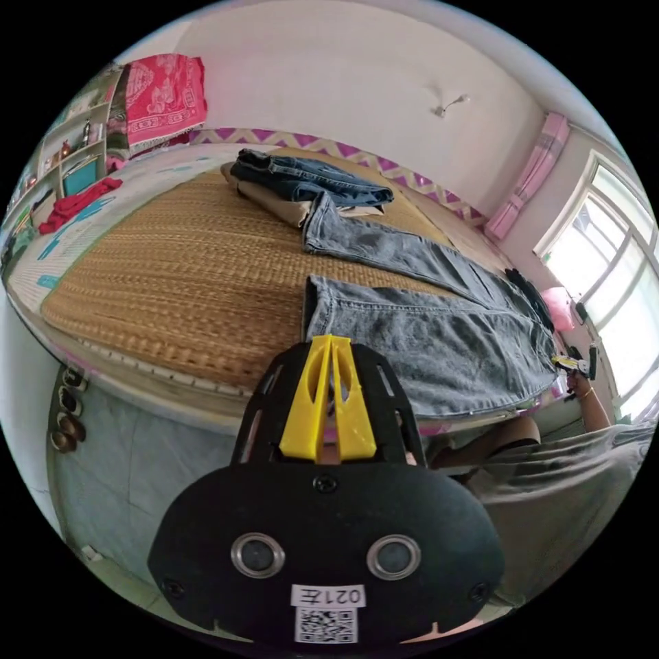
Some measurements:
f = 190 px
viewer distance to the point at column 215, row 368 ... 21.0 cm.
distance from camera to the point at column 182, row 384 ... 19.3 cm.
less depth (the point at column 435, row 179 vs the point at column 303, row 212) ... The point at column 303, row 212.
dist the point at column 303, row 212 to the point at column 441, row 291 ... 41.7 cm.
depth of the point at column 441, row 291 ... 48.2 cm.
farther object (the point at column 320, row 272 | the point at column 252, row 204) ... The point at column 252, row 204.
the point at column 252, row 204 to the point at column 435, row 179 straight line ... 287.1 cm.
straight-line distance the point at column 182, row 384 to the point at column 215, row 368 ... 5.1 cm.
